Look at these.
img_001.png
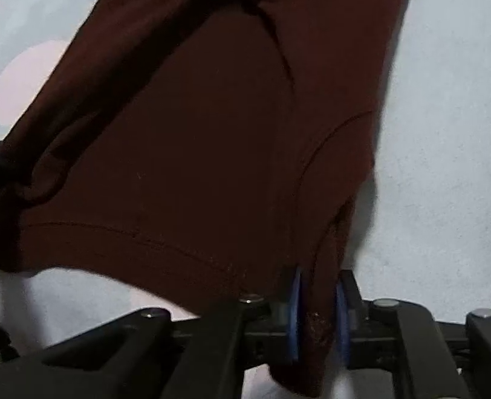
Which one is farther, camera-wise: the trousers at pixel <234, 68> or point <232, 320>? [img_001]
trousers at pixel <234, 68>
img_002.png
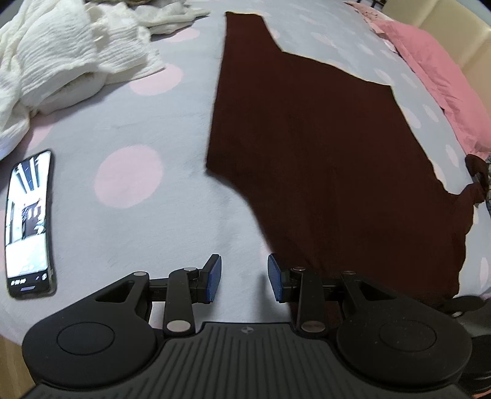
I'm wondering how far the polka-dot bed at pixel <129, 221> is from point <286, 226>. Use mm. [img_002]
141
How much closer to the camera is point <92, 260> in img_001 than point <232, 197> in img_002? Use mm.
29
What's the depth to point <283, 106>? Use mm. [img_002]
271
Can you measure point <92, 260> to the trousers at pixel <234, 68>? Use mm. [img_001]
117
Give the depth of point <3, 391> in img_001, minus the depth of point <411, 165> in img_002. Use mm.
-237
